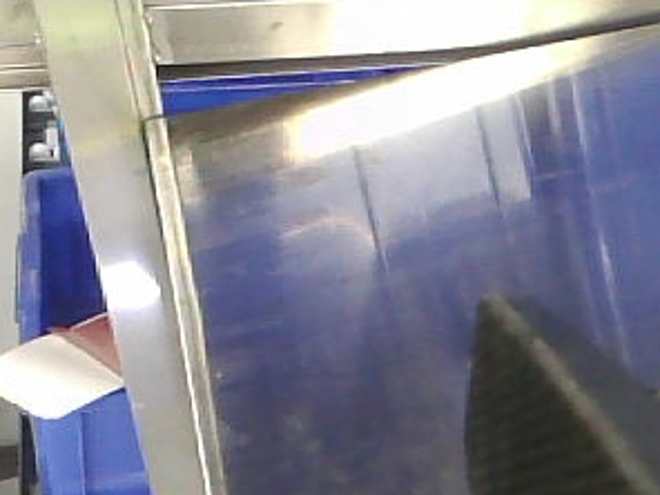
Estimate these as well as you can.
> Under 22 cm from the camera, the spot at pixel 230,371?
No
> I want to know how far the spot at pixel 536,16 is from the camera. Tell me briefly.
Around 73 cm.
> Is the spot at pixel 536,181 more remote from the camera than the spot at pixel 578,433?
Yes
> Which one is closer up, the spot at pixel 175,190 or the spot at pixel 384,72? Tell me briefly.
The spot at pixel 175,190 is closer.
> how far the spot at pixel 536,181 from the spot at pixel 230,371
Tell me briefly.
Roughly 20 cm.
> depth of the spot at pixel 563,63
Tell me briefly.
Its depth is about 70 cm.
